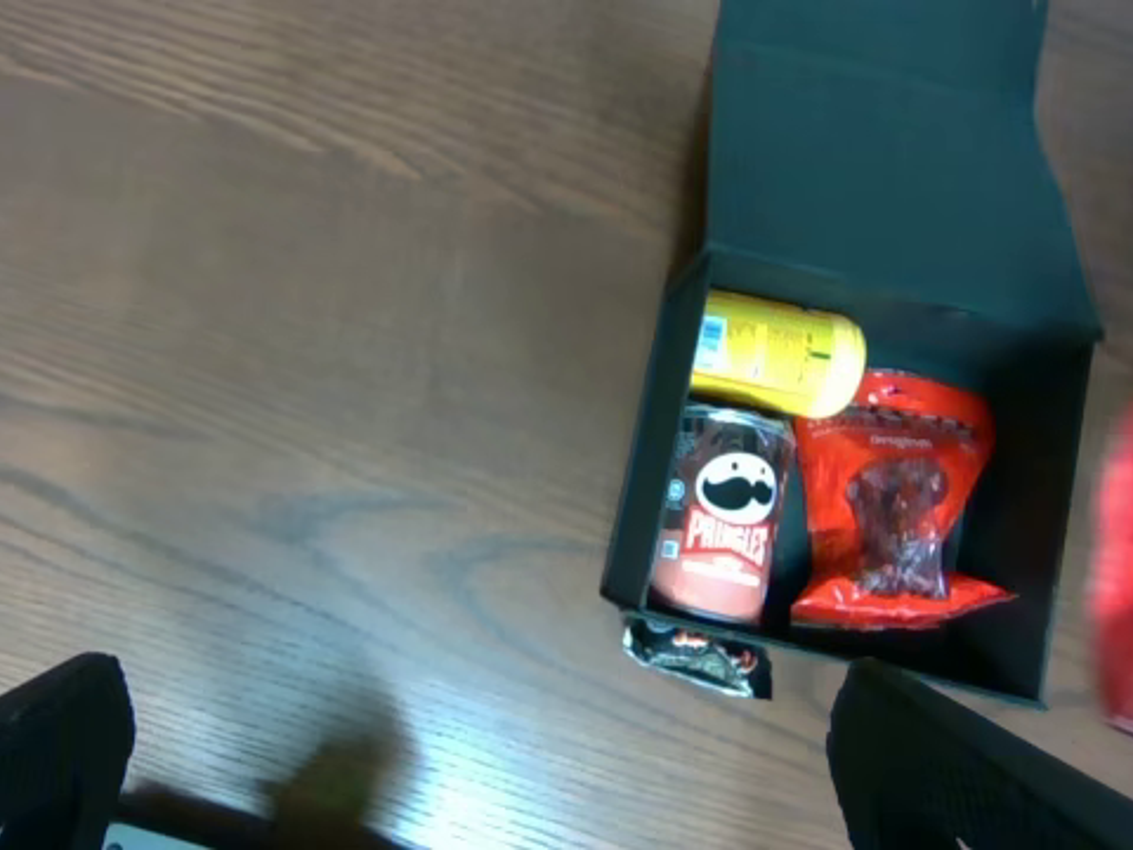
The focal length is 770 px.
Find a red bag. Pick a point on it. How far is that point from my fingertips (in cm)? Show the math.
Where the fingertips would meet: pixel (463, 696), depth ≈ 9.5 cm
Red bag: pixel (895, 456), depth ≈ 40.2 cm
Ahead = object depth − fingertip depth = 40.2 − 9.5 = 30.7 cm
Right of the fingertips ≈ 22.5 cm
Down from the fingertips ≈ -1.7 cm
Total distance = √(ahead² + right² + down²) = √(30.7² + 22.5² + (-1.7)²) = 38.1 cm
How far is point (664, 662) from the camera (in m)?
0.413
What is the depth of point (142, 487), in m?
0.440
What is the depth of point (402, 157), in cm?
46.2
